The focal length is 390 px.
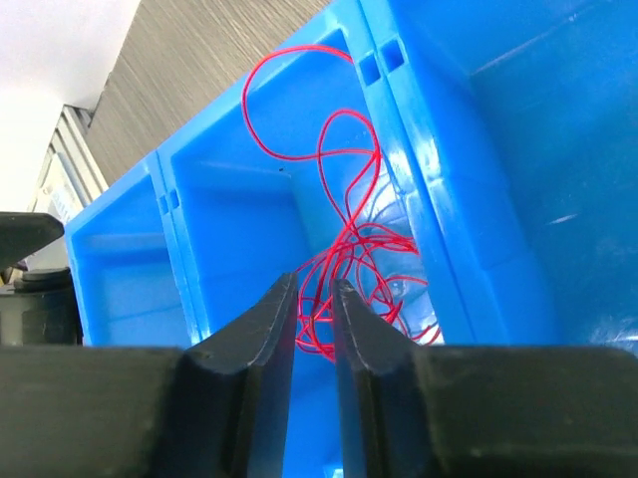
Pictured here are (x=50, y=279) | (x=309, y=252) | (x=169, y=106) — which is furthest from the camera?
(x=169, y=106)

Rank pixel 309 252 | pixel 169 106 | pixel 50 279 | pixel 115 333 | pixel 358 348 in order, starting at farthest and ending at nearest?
pixel 169 106
pixel 50 279
pixel 115 333
pixel 309 252
pixel 358 348

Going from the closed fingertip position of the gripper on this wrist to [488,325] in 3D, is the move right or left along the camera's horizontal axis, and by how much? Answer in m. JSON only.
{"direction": "right", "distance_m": 0.060}

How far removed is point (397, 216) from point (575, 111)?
11.5cm

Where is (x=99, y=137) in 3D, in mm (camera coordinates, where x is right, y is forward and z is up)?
(-288, 503, 131)

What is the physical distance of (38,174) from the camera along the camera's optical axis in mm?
606

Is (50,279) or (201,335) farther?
(50,279)

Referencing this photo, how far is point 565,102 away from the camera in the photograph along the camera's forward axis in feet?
0.679

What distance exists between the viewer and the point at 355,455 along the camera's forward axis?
69 mm

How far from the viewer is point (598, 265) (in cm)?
20.3

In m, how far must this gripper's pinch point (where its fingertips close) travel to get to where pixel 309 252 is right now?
0.149

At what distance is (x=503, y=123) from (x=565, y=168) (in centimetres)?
4.2

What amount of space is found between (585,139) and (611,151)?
0.013m

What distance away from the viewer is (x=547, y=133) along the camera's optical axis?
213mm

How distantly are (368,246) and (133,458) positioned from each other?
0.833 feet

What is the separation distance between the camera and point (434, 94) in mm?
154

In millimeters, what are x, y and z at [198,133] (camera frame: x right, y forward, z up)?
(-68, 216, 58)

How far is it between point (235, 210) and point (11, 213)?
12.0 centimetres

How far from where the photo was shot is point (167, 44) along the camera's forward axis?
1.342 feet

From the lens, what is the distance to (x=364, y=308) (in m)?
0.106

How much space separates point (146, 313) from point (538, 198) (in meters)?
0.315

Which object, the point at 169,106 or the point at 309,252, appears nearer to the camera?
the point at 309,252

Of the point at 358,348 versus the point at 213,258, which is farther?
the point at 213,258

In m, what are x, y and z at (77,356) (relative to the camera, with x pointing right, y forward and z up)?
(-0.021, 0.034, -0.010)

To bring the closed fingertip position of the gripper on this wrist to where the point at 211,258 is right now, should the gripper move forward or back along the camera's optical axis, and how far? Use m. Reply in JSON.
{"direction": "forward", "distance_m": 0.082}

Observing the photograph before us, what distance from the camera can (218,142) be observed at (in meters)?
0.227

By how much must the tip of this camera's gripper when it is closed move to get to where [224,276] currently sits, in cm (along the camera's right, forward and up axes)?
(-5.4, 8.4, -0.5)
